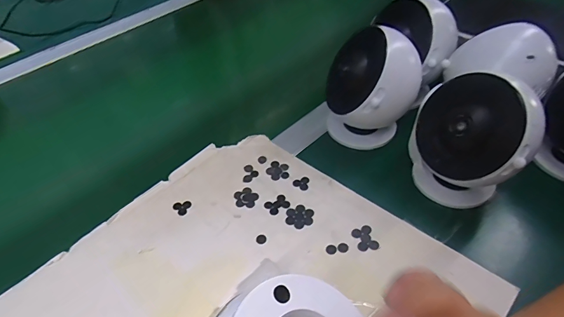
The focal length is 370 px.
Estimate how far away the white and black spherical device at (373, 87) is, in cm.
42.3
